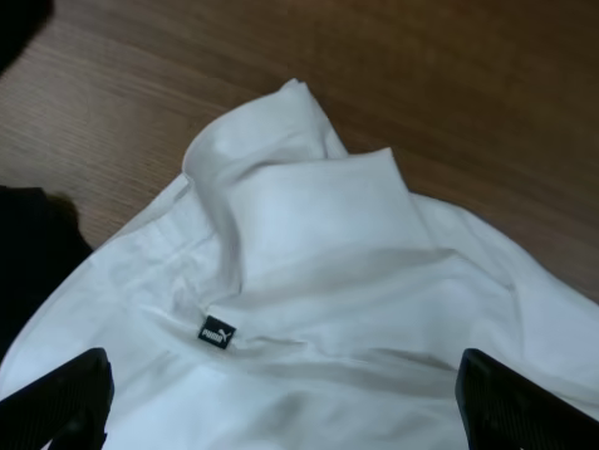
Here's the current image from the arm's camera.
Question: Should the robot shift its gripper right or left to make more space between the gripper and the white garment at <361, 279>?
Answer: left

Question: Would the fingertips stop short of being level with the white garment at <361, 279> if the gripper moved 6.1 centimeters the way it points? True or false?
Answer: true

